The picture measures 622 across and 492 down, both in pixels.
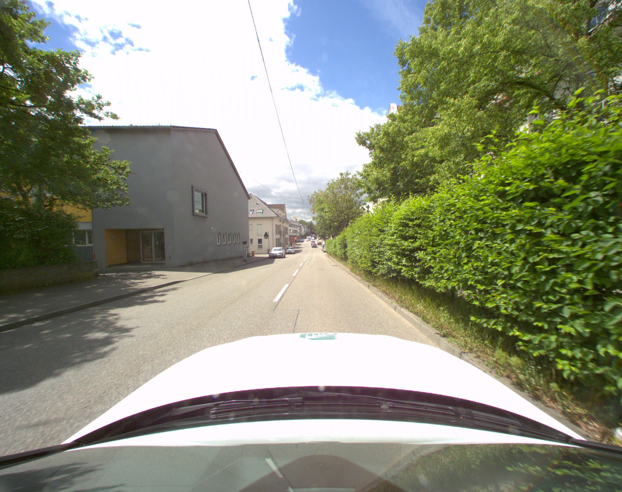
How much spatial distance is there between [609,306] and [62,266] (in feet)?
47.0

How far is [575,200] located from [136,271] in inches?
783

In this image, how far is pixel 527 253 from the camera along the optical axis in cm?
218

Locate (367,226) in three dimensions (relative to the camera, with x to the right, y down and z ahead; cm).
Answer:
(190, -65, 843)

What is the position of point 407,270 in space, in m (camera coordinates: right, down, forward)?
(2.16, 0.59, 5.46)

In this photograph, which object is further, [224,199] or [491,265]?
[224,199]

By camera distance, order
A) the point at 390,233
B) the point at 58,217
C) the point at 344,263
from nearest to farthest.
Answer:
the point at 390,233 < the point at 58,217 < the point at 344,263

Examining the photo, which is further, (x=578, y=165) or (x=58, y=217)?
(x=58, y=217)

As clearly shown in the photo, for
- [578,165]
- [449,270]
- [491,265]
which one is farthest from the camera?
[449,270]

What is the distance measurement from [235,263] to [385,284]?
53.6 ft

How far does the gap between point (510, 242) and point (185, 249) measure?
1982 centimetres

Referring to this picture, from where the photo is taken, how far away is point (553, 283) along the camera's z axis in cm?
181

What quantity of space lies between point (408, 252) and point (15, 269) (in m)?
12.9

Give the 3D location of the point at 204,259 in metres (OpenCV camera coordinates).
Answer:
(-10.02, 1.35, 20.99)

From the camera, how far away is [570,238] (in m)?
1.77

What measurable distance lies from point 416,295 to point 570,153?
3.87m

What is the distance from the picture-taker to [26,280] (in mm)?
8148

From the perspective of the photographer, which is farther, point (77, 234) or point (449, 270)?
point (77, 234)

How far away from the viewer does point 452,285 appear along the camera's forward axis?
329 centimetres

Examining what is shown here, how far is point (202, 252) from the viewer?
20701 mm

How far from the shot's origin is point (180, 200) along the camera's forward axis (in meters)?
17.5

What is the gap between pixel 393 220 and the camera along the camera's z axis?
5.47 meters

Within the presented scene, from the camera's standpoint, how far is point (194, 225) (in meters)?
19.4
